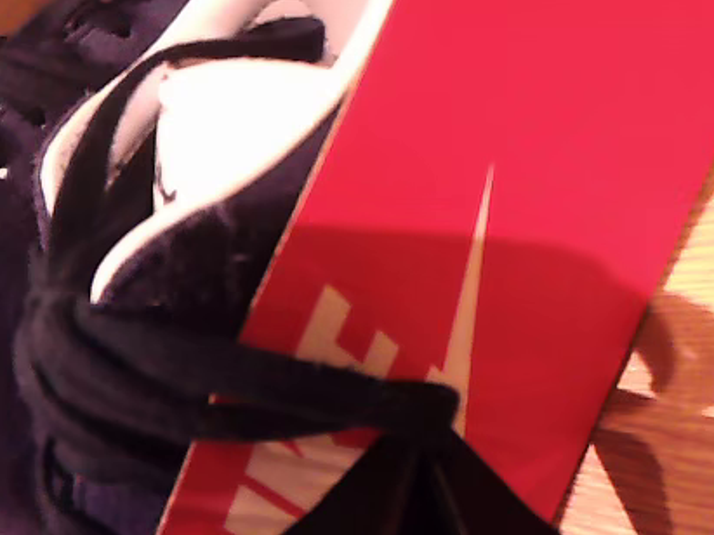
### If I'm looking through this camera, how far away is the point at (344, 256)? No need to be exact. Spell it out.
Eleven centimetres.

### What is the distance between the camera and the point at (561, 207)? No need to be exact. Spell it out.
Thirteen centimetres.

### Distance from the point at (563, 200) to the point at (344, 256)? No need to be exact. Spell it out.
Four centimetres.

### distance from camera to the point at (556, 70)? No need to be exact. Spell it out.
Twelve centimetres.

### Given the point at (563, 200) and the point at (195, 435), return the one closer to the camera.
The point at (195, 435).

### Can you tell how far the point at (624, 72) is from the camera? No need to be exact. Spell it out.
Thirteen centimetres.

